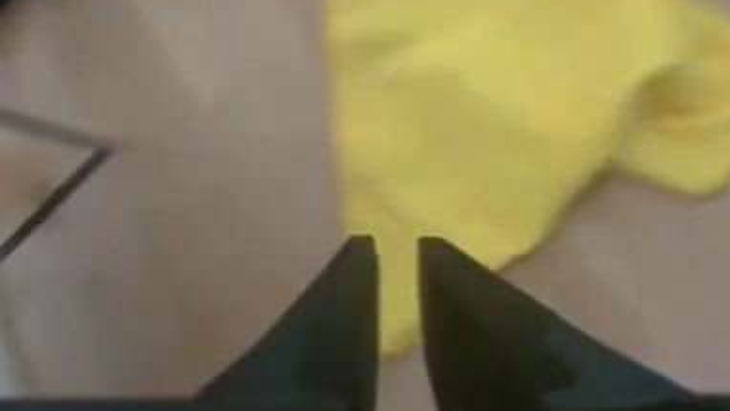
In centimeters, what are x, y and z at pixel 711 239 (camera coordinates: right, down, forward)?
(16.7, 1.6, 30.8)

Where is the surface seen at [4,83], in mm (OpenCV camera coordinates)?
(-318, -108, 528)

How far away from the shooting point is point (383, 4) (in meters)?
0.382

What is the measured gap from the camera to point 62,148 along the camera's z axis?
48.8 cm

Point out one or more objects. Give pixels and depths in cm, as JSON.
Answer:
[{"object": "yellow cloth", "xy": [547, 75], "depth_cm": 32.0}]

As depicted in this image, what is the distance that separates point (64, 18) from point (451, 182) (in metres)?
0.374

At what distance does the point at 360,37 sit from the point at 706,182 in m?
0.207

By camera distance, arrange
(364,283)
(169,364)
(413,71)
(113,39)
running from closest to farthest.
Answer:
1. (364,283)
2. (413,71)
3. (169,364)
4. (113,39)

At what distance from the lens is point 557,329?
74 millimetres

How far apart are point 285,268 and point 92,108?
221 millimetres

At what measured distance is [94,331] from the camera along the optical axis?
17.60 inches

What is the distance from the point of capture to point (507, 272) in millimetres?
341

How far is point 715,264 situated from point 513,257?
0.308ft

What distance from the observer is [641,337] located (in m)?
0.315

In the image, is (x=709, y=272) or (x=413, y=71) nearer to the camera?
(x=709, y=272)

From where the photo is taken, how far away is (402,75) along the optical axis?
376mm

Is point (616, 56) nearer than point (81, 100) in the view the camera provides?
Yes

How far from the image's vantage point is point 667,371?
0.309 metres
